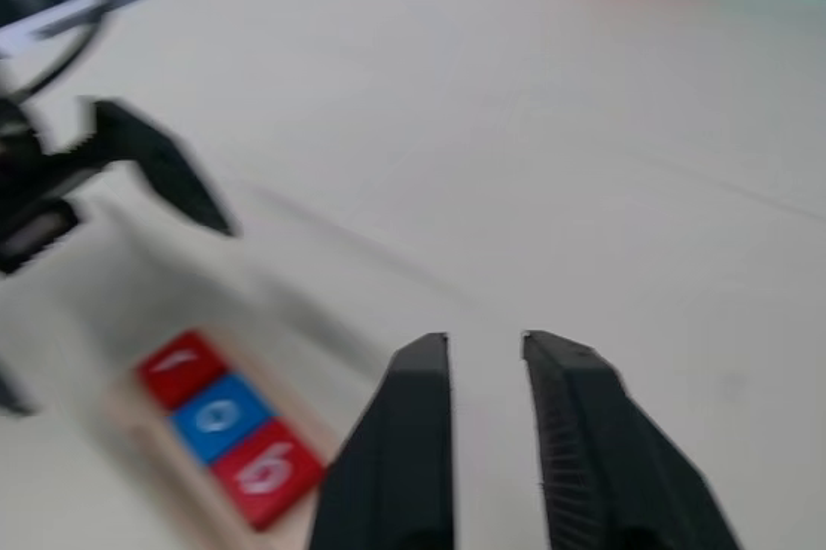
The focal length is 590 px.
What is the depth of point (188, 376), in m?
0.242
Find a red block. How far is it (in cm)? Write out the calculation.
Location: (182, 366)
Opposite edges: (149, 392), (212, 347)
Size in pixels = sqrt((212 - 149)^2 + (392 - 347)^2) = 77 px
Real size ≈ 3.0 cm
Distance = focal length * real size / size in pixels = 590 * 3.0 / 77 = 23.0 cm
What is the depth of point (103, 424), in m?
0.245
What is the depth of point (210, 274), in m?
0.303
